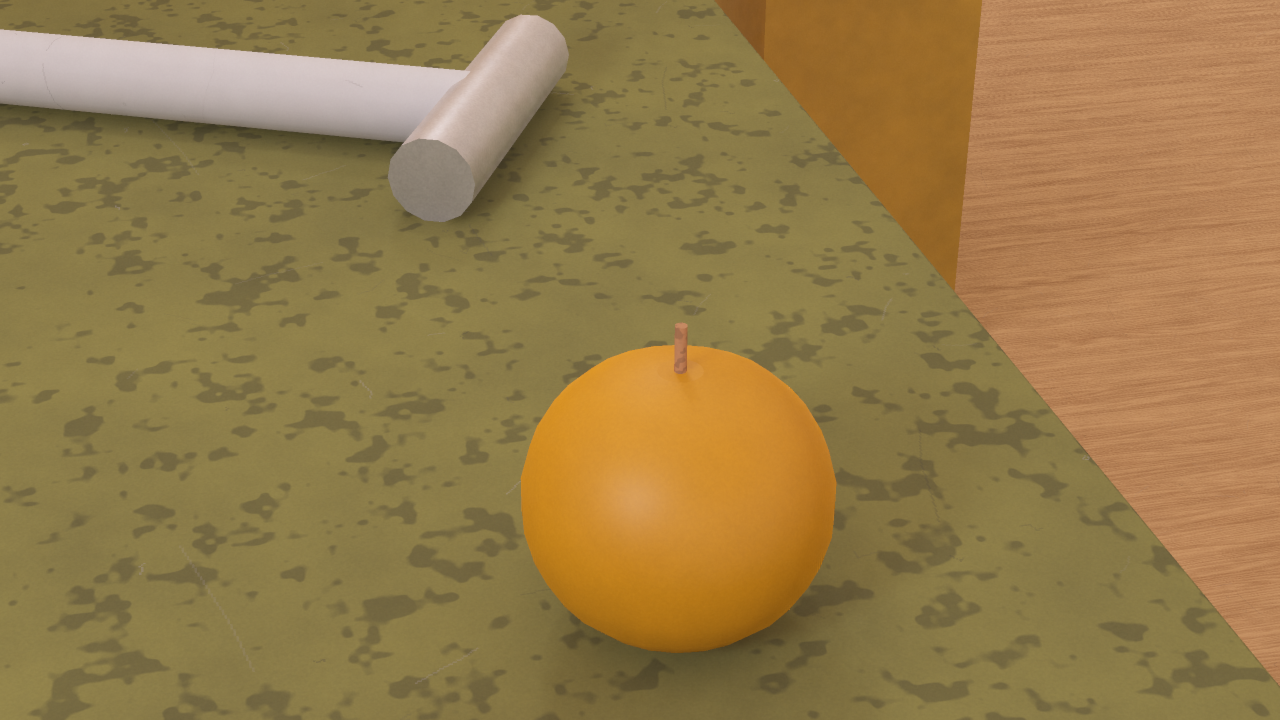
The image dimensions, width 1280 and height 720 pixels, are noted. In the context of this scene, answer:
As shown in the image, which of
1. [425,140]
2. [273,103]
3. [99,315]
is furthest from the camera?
[273,103]

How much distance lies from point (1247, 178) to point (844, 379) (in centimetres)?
202.4

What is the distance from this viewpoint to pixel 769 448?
37.8 centimetres

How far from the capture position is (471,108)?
1.951 ft

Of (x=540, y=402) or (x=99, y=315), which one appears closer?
(x=540, y=402)

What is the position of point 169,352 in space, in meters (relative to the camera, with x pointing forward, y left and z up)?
(0.514, 0.123, 0.002)

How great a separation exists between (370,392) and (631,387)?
131mm

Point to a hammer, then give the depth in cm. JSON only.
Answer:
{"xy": [312, 98], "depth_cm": 62.3}

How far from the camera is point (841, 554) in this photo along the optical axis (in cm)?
43.6

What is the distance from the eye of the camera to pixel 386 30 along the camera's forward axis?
0.728 metres

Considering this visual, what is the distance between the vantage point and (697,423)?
376mm

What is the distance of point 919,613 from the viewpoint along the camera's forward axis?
0.417m

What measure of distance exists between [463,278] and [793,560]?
19.8 centimetres

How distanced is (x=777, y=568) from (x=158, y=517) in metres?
0.152

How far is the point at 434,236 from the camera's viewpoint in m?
0.576

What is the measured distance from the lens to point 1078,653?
1.332ft

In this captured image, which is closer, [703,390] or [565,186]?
[703,390]

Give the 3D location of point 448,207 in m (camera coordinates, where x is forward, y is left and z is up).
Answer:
(0.581, 0.057, 0.045)
